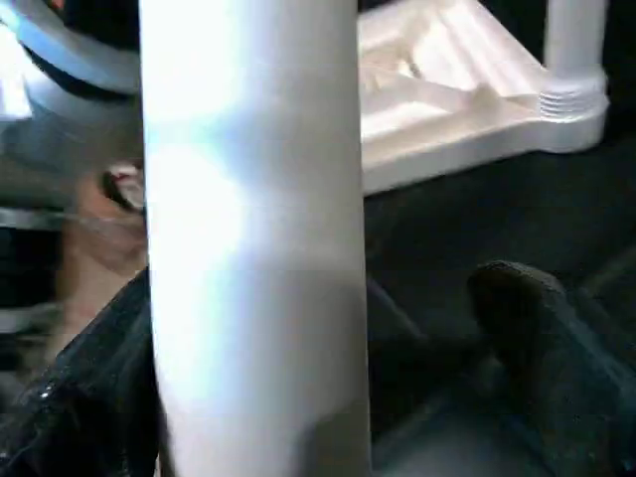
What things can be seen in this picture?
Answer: A thick white tube, a white plastic frame with a post, dark gripper fingers and a dark surface are in view.
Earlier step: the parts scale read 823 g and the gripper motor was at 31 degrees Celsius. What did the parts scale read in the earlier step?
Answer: The parts scale read 823 g.
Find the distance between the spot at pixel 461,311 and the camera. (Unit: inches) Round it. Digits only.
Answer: 12
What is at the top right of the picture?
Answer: A white plastic frame with a post
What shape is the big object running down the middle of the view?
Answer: A long cylinder
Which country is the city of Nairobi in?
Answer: Kenya
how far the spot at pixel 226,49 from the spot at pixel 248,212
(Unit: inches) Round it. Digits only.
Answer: 1
